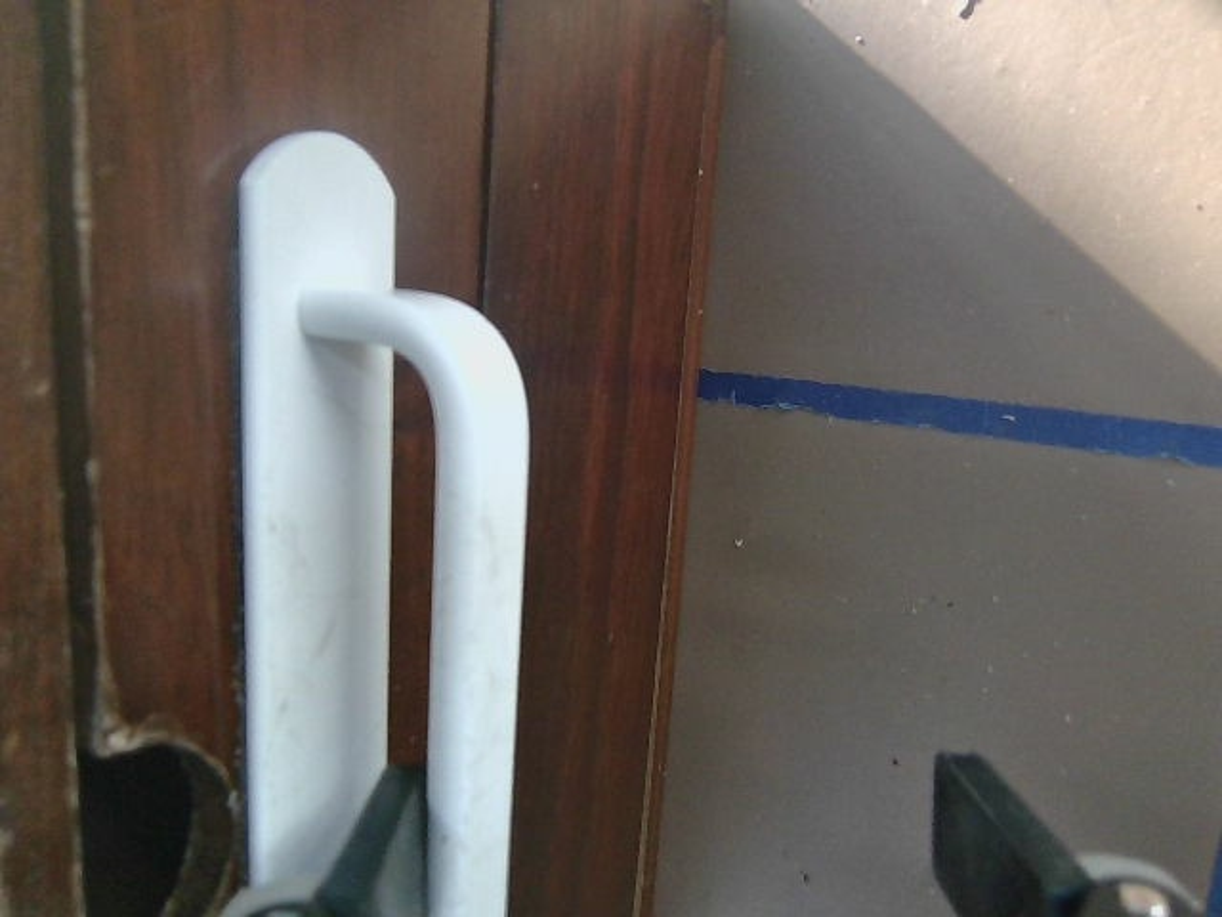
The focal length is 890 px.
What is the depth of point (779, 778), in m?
0.28
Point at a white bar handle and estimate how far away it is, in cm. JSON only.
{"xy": [316, 195], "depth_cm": 12.8}
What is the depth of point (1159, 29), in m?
0.21
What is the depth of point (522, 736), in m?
0.21
